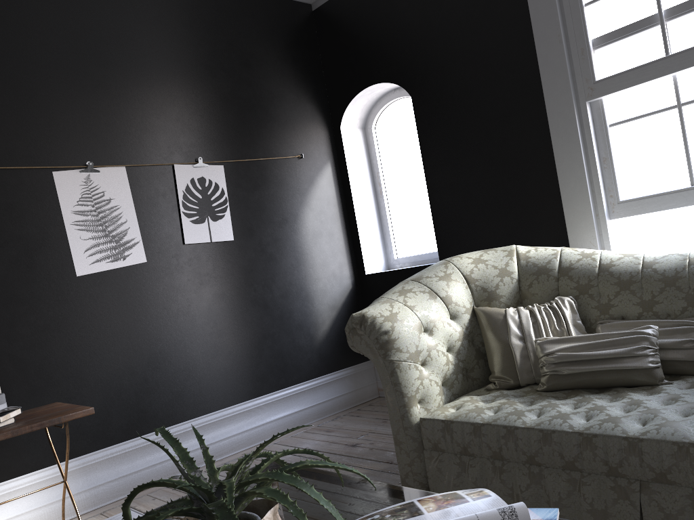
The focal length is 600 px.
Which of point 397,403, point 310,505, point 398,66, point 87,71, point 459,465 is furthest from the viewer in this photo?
point 398,66

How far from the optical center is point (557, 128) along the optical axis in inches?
146

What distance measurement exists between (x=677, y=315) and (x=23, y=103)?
12.4 ft

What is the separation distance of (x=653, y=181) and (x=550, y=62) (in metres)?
0.95

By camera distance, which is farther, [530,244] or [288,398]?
[288,398]

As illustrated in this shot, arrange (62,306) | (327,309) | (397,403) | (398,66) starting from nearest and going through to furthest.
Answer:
1. (397,403)
2. (62,306)
3. (398,66)
4. (327,309)

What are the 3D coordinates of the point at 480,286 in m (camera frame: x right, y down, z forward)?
(0.73, 0.08, 3.28)

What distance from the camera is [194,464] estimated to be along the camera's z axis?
1.14 meters

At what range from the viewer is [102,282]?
3.82 meters

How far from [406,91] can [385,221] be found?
1.13 meters

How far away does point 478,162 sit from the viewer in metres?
4.30

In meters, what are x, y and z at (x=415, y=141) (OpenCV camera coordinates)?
(0.58, -1.11, 5.12)

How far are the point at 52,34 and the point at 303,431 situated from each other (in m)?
3.20

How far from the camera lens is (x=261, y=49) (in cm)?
489

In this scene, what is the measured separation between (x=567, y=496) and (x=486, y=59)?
298 centimetres

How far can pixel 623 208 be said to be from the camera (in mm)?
3555

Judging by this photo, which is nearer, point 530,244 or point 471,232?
point 530,244

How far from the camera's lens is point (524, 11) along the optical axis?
12.8ft

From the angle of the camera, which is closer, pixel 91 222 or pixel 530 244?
pixel 91 222

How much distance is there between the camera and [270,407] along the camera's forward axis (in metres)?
4.53

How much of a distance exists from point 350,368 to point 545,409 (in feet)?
9.09

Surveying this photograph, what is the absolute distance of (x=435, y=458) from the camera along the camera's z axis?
278 cm

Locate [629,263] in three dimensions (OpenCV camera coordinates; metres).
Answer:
(1.43, -0.04, 3.04)
